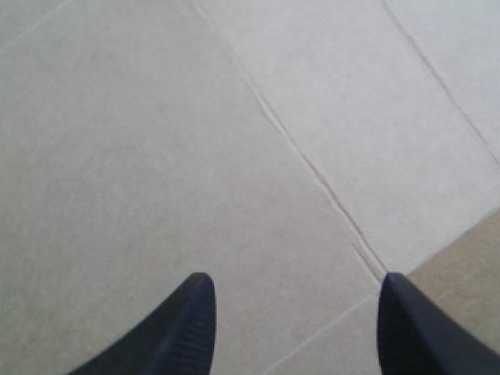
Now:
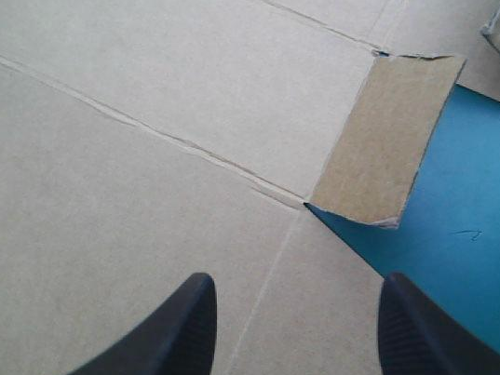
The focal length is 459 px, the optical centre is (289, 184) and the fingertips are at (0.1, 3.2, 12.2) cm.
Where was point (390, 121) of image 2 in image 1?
out of view
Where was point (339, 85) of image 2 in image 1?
[471, 201]
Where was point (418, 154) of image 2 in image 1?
out of view
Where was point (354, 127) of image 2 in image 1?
[471, 247]
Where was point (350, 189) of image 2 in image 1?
[453, 304]
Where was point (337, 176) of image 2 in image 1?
[439, 281]
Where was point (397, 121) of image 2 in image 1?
out of view
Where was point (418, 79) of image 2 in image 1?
out of view
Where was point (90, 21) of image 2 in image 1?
[294, 24]
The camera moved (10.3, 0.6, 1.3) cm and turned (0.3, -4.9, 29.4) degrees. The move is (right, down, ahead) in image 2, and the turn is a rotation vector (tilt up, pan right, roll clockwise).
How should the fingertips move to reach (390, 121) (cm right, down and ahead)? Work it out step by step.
Same point in image 1: out of view, so can't triangulate
Depth ~ 22.7 cm
Right of the camera = (x - centre x) * depth / focal length = (390 - 289) * 22.7 / 459 = 5.0 cm
Down from the camera = (y - centre y) * depth / focal length = (121 - 184) * 22.7 / 459 = -3.1 cm
From the fingertips = (right, down, depth) - fingertips = (5.0, -3.1, 22.7) - (0.1, 3.2, 12.2) = (4.9, -6.3, 10.5) cm
Would the fingertips close on that exact spot? no
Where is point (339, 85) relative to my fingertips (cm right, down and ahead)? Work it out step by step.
Same point in image 1: (471, 201)
Lens distortion: small
Without the rotation = (471, 201) rotated by (-0.3, 4.9, -29.4) degrees = (501, 99)
Parallax in x = 501 - 339 = 162 px
Pixels from centre = 501 - 289 = 212 px
Depth = (focal length * move right - pixels from centre * move ahead) / parallax = (459 * 10.3 - 212 * 1.3) / 162 = (4727.7 - 275.6) / 162 = 4452.1 / 162 = 27.5 cm
Right of the camera = (x - centre x) * depth / focal length = (339 - 289) * 27.5 / 459 = 3.0 cm
Down from the camera = (y - centre y) * depth / focal length = (85 - 184) * 27.5 / 459 = -5.9 cm
From the fingertips = (right, down, depth) - fingertips = (3.0, -5.9, 27.5) - (0.1, 3.2, 12.2) = (2.9, -9.1, 15.3) cm
Would the fingertips close on that exact spot? no
